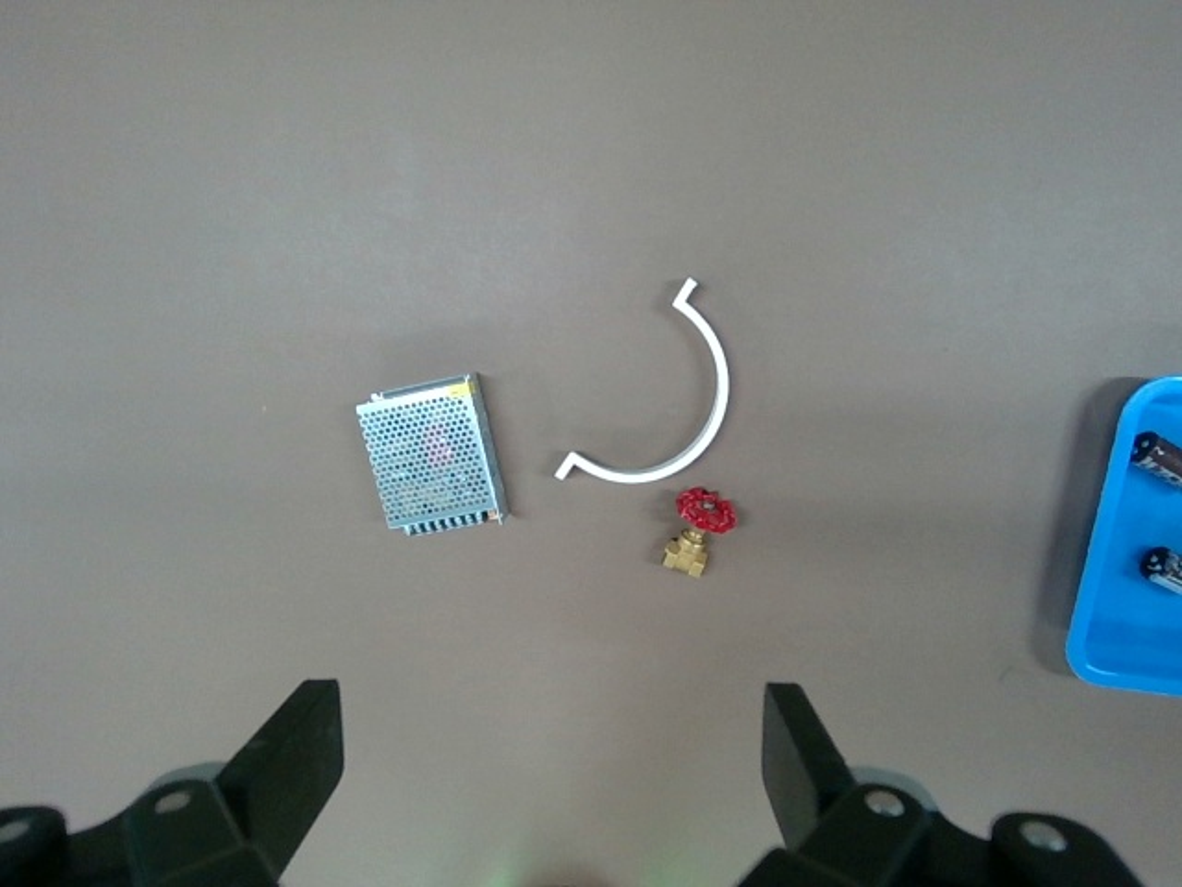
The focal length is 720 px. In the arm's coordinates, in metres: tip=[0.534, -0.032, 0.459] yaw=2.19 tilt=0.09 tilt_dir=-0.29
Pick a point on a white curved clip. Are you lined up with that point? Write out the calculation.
White curved clip: at (577, 461)
Spot straight below the gripper: (623, 446)
Gap right in the picture ≈ -0.038 m
Gap up in the picture ≈ -0.009 m
Picture right, in the arm's axes = (cos(yaw), sin(yaw)) = (cos(2.19), sin(2.19)) = (-0.580, 0.814)
Picture up, in the arm's axes = (-sin(yaw), cos(yaw)) = (-0.814, -0.580)
Move = gap right × picture right + gap up × picture up = -0.038 × (-0.580, 0.814) + (-0.009) × (-0.814, -0.580) = (0.029, -0.026) m
Target = tip + move = (0.534, -0.032) + (0.029, -0.026) = (0.563, -0.058) m
Distance to move = √(0.029² + (-0.026)²) = 0.039 m
Lined up (within 0.02 m)? 0.039 ≥ 0.02, so no
